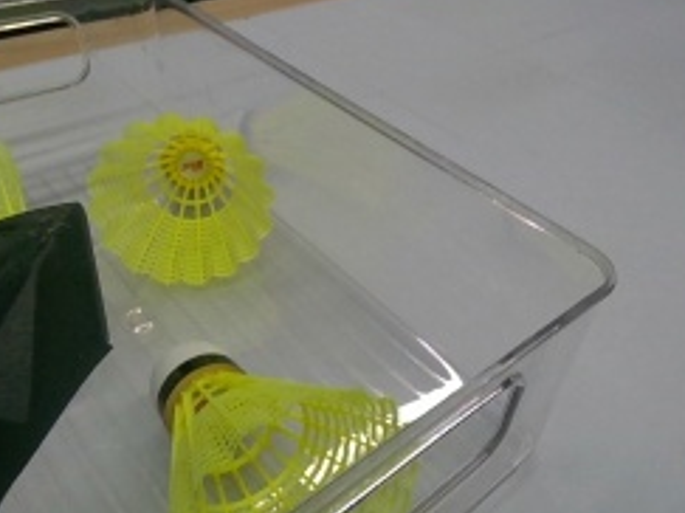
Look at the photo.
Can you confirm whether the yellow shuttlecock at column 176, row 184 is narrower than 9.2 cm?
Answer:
Yes
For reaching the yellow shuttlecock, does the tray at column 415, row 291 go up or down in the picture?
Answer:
up
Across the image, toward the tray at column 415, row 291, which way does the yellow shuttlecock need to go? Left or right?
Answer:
right
